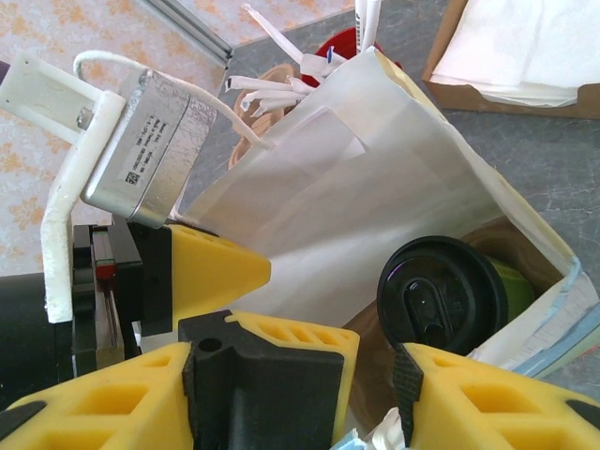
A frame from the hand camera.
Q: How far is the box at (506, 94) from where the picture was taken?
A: 34.3 cm or so.
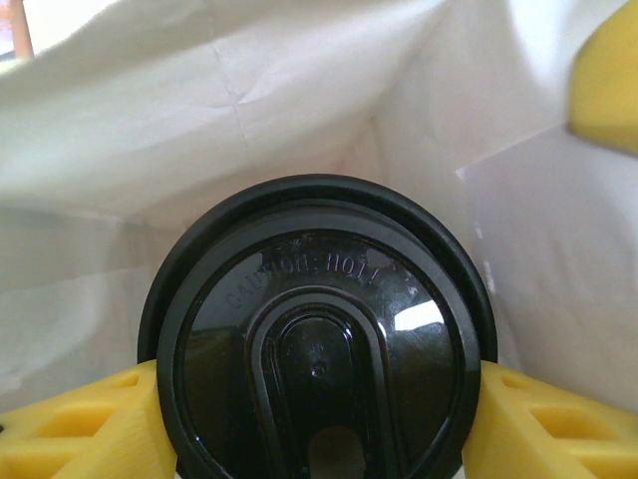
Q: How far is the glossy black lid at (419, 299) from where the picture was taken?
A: 8.4 cm or so.
